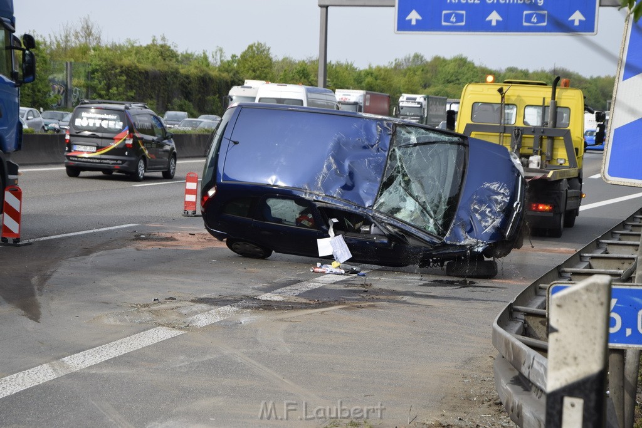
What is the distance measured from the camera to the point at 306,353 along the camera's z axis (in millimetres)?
6309

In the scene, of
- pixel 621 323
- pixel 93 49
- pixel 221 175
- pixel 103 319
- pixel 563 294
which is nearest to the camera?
pixel 563 294

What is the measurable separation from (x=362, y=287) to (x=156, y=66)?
195ft

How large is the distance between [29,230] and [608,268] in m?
9.42

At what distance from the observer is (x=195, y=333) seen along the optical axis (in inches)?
268

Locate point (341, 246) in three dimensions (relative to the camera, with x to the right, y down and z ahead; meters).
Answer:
(0.24, 0.39, 10.19)

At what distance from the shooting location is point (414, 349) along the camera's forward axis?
21.6 feet

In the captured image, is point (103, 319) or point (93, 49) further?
point (93, 49)

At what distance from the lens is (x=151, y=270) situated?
9891mm

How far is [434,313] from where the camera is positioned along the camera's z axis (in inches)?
314

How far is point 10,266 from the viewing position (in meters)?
9.74

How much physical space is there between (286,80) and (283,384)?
73.8 metres

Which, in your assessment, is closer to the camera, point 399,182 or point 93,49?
point 399,182

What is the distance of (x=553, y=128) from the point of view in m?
16.1

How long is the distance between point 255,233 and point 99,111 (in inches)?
502

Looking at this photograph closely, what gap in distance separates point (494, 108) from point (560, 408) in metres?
15.5

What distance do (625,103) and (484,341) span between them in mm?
3497

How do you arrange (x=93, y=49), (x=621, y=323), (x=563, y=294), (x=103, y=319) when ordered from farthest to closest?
(x=93, y=49) → (x=103, y=319) → (x=621, y=323) → (x=563, y=294)

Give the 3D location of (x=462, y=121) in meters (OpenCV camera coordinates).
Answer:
(2.87, -1.87, 17.36)

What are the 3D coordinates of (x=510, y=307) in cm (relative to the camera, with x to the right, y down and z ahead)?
(91, 45, 412)

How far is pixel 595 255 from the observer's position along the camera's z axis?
623cm

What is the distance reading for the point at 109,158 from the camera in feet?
72.7

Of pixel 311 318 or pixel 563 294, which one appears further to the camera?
pixel 311 318
